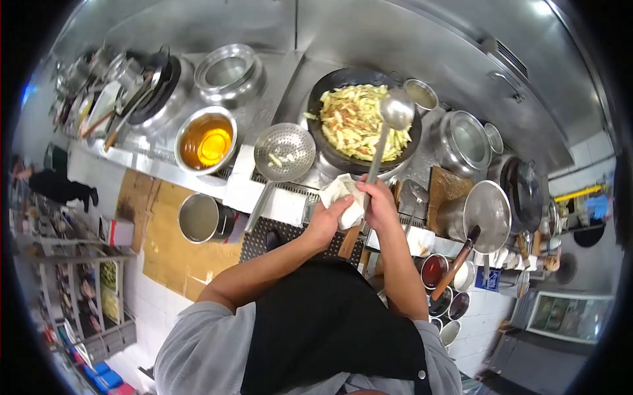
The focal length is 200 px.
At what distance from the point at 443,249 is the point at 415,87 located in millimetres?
818

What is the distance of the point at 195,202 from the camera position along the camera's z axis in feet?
3.182

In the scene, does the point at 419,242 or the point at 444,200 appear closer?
the point at 419,242

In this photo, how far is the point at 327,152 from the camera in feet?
2.241

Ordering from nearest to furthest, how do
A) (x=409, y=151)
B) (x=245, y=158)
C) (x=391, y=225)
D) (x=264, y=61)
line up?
1. (x=391, y=225)
2. (x=409, y=151)
3. (x=245, y=158)
4. (x=264, y=61)

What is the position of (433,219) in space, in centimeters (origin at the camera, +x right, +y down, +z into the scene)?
(54.4, 9.7, 85.9)

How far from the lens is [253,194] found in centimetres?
74.2

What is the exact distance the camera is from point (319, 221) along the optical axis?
403mm

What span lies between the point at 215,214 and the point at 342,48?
117.9 cm

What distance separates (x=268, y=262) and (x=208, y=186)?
0.486 metres

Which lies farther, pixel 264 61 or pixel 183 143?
pixel 264 61

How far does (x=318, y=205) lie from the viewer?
17.17 inches

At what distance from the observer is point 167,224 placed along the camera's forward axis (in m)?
1.389

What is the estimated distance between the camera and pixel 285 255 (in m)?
0.403

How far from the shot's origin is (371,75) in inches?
30.57

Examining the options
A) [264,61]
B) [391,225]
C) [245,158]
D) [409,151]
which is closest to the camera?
[391,225]

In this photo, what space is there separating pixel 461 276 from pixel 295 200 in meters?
0.850

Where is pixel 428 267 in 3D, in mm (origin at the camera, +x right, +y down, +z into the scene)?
(480, 303, 771)

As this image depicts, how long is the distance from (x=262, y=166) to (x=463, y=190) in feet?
3.191

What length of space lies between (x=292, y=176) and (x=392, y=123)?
16.83 inches

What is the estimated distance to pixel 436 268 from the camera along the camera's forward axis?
773mm

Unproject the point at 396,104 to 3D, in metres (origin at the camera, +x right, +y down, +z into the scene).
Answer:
(0.234, -0.290, 0.544)
